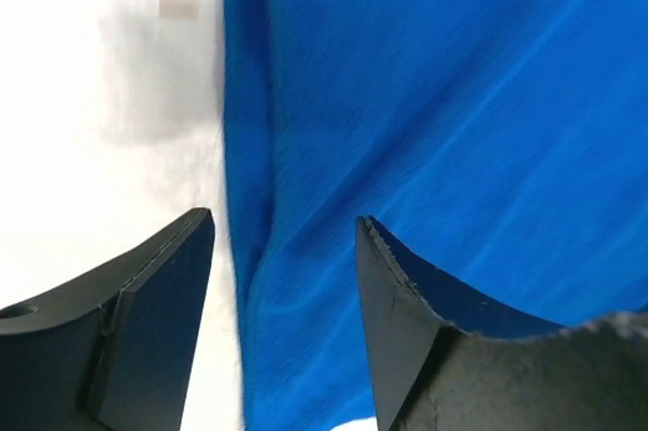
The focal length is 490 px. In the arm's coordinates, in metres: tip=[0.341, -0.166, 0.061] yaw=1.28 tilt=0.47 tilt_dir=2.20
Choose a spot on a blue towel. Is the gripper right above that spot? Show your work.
Blue towel: pixel (463, 41)
Spot straight below the gripper: (250, 151)
Error right in the picture ≈ 0.085 m
Error up in the picture ≈ 0.038 m
Picture right, in the arm's axes = (cos(yaw), sin(yaw)) = (cos(1.28), sin(1.28)) = (0.287, 0.958)
Picture up, in the arm's axes = (-sin(yaw), cos(yaw)) = (-0.958, 0.287)
Move = error right × picture right + error up × picture up = 0.085 × (0.287, 0.958) + 0.038 × (-0.958, 0.287) = (-0.012, 0.092) m
Target = tip + move = (0.341, -0.166) + (-0.012, 0.092) = (0.329, -0.074) m
Length of the move = √((-0.012)² + 0.092²) = 0.093 m
Lined up (within 0.02 m)? 0.093 ≥ 0.02, so no
